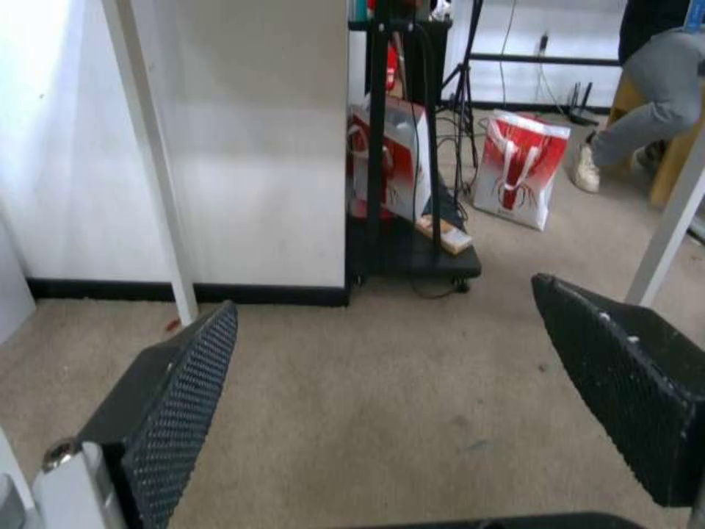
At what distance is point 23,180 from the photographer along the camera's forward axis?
2.929 feet

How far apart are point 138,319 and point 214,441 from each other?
1.439 feet

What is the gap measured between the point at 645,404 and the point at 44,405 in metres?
1.06

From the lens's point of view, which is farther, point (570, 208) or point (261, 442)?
point (570, 208)

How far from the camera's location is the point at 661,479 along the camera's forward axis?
0.235 ft

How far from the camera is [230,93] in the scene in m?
0.82

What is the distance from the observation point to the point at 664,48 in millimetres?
1499

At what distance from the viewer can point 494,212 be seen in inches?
59.59

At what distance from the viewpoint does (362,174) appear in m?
1.13

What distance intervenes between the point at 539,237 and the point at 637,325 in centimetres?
148.4

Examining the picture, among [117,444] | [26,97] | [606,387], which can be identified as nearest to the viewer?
[117,444]

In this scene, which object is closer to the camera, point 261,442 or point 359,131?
point 261,442

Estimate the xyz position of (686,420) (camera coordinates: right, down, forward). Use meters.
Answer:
(0.061, 0.020, 0.066)

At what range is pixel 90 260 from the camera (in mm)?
990

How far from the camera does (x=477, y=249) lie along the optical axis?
1.32 metres

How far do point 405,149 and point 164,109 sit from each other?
63.1cm

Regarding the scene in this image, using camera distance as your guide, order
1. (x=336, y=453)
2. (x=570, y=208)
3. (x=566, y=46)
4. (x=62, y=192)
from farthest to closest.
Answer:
(x=566, y=46) → (x=570, y=208) → (x=62, y=192) → (x=336, y=453)

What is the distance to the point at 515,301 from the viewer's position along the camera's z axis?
111.2cm

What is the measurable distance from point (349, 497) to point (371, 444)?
0.340 ft

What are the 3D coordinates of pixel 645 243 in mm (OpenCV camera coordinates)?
(1158, -88, 1414)

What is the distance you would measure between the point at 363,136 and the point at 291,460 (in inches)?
27.55

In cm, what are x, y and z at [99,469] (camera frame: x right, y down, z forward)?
(-4.6, 2.6, 6.3)

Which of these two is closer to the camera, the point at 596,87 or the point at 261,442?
the point at 261,442
